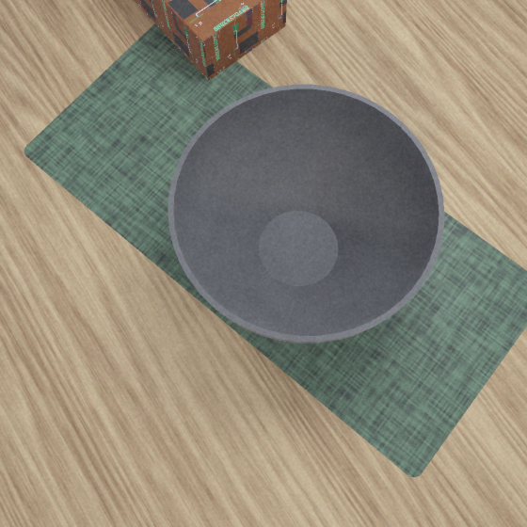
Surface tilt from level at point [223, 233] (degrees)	49°
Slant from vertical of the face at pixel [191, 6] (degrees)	90°
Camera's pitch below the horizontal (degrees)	73°
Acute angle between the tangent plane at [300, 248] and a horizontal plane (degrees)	0°
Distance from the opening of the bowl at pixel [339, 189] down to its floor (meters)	0.107 m
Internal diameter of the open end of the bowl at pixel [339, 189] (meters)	0.202 m
